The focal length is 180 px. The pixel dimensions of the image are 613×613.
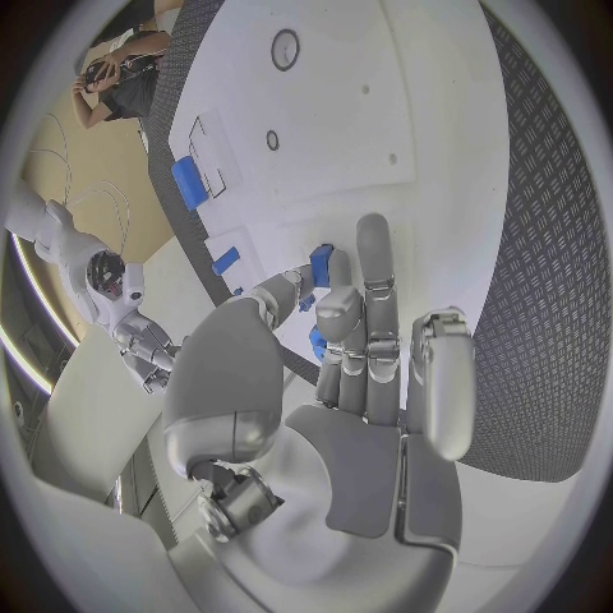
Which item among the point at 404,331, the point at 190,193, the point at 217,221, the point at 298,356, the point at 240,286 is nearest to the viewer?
the point at 404,331

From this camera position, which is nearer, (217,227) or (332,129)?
(332,129)

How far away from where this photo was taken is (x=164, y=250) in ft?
3.60

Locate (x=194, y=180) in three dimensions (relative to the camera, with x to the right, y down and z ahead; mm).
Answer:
(-154, -139, 178)

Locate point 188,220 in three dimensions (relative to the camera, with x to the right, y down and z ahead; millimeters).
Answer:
(-281, -166, 324)

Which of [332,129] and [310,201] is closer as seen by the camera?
[332,129]

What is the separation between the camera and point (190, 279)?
130.2 cm

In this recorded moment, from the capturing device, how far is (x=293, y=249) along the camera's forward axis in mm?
159

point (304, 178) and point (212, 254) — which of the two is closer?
point (304, 178)

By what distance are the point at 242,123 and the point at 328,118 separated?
8.4cm

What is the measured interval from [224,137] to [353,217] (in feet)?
0.45

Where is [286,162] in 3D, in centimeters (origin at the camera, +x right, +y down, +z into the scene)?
(-1.6, -8.3, 10.5)

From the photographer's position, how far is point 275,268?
0.20 m

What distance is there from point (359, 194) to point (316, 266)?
0.160 ft

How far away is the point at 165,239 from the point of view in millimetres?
1148

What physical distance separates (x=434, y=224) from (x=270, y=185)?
0.12 meters

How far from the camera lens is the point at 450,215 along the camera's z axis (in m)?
0.07

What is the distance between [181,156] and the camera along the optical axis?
18.5cm

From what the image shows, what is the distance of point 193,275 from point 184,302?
20.4 centimetres

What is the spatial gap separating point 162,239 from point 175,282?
33.7 cm

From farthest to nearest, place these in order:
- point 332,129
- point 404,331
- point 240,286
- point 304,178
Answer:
point 240,286
point 404,331
point 304,178
point 332,129

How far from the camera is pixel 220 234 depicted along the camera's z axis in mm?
237

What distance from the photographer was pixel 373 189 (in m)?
0.09
